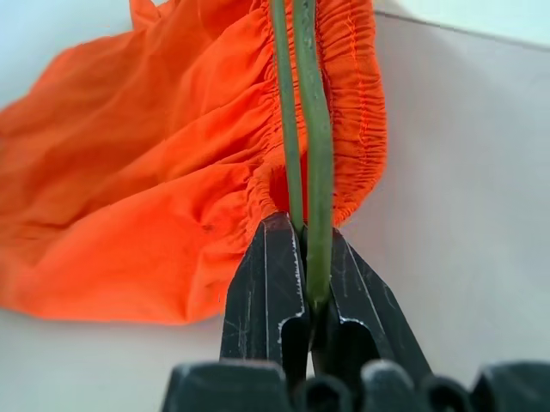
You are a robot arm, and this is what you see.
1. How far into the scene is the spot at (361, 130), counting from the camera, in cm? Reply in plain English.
The distance from the camera to the spot at (361, 130) is 11.3 cm.
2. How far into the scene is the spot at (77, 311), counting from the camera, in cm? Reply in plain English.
The distance from the camera to the spot at (77, 311) is 16.7 cm.
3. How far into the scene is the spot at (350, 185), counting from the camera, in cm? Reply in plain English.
The distance from the camera to the spot at (350, 185) is 11.3 cm.
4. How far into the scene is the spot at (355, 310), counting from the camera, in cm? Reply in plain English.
The distance from the camera to the spot at (355, 310) is 6.0 cm.
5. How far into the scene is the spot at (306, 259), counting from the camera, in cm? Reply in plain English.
The distance from the camera to the spot at (306, 259) is 7.2 cm.
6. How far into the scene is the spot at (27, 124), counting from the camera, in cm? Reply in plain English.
The distance from the camera to the spot at (27, 124) is 22.0 cm.
